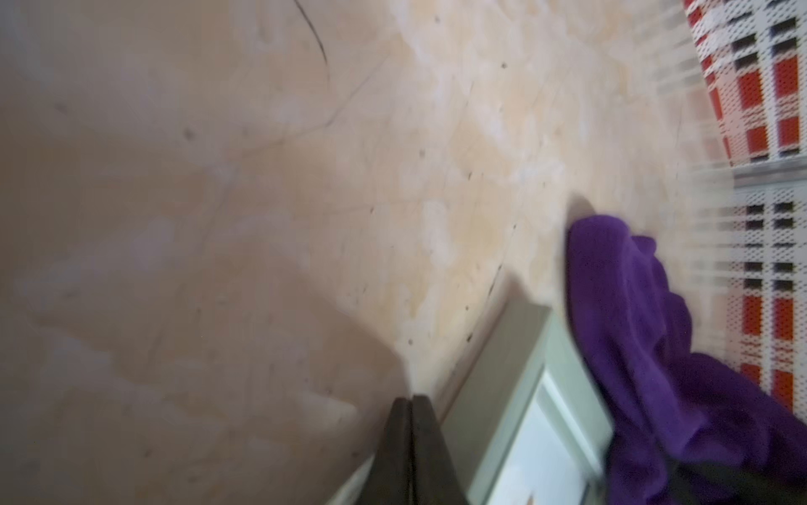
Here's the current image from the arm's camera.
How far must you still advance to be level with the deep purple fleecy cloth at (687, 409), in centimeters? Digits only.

2.7

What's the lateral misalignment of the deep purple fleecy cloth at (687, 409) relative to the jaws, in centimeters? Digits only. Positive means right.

+13.7

